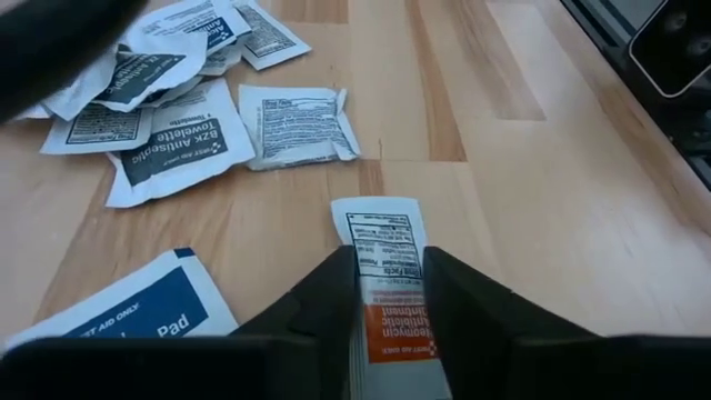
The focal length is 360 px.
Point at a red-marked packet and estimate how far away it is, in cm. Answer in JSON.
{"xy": [396, 367], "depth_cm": 9.0}
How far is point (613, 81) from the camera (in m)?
0.161
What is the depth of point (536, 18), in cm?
18.5
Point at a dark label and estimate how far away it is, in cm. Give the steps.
Pixel: (181, 145)
Edge pixels: (124, 166), (221, 130)
Size in the image = sqrt((221 - 124)^2 + (166 - 130)^2) = 103 px
Real size: about 3.3 cm
Depth = focal length * real size / size in the image = 360 * 3.3 / 103 = 11.5 cm
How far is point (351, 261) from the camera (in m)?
0.095
